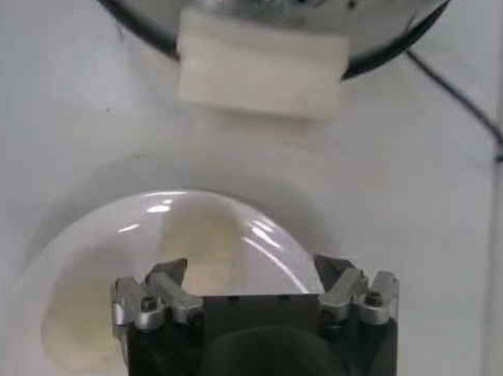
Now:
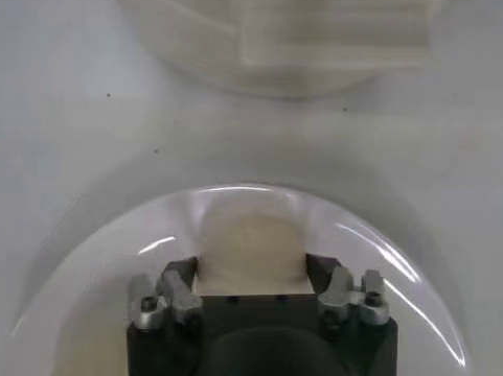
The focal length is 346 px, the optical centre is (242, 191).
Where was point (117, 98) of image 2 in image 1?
[110, 113]
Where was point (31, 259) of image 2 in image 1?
[33, 229]
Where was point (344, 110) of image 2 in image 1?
[282, 142]
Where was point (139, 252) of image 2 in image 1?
[115, 232]
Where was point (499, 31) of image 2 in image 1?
[408, 96]
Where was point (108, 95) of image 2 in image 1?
[103, 110]
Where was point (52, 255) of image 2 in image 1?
[49, 227]
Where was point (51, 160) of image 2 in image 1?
[54, 155]
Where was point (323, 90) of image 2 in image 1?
[269, 125]
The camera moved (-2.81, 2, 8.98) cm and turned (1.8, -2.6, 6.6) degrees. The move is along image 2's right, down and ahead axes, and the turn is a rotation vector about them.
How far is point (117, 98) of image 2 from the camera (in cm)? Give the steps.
Match in image 1: (110, 113)
Lens distortion: small
Without the rotation = (110, 113) rotated by (-1.8, 2.6, -6.6) degrees = (121, 140)
Shift in y = 140 − 98 = 42 px
Pixels from centre = 140 − 191 = -51 px
Depth = (focal length × move down − pixels from centre × move ahead) ÷ shift = (346 × 2 − (-51) × 8.98) ÷ 42 = (692 − (-457.98)) ÷ 42 = 1149.98 ÷ 42 = 27.4 cm
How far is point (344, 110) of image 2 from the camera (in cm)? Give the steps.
Match in image 1: (282, 142)
Lens distortion: small
Without the rotation = (282, 142) rotated by (-1.8, 2.6, -6.6) degrees = (292, 148)
Shift in x = 292 − 344 = -52 px
Pixels from centre = 292 − 242 = 50 px
Depth = (focal length × move right − pixels from centre × move ahead) ÷ shift = (346 × (-2.81) − 50 × 8.98) ÷ (-52) = (-972.26 − 449) ÷ (-52) = -1421.26 ÷ (-52) = 27.3 cm
